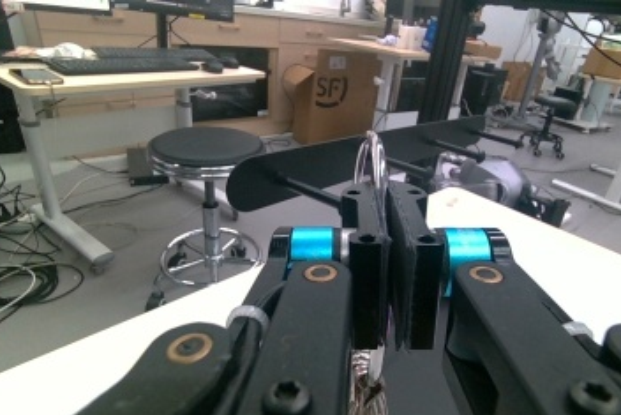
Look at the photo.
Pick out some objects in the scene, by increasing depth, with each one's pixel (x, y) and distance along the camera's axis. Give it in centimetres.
smartphone: [30, 76], 98.2 cm
black round stool: [207, 154], 99.1 cm
black keyboard: [64, 66], 108.5 cm
black keyboard: [106, 52], 130.2 cm
black computer mouse: [210, 66], 135.4 cm
white desk: [392, 59], 206.0 cm
brown cardboard box: [480, 48], 229.2 cm
brown cardboard box: [336, 99], 247.5 cm
wooden cabinet: [290, 39], 248.5 cm
black round stool: [554, 105], 325.3 cm
brown cardboard box: [517, 75], 384.2 cm

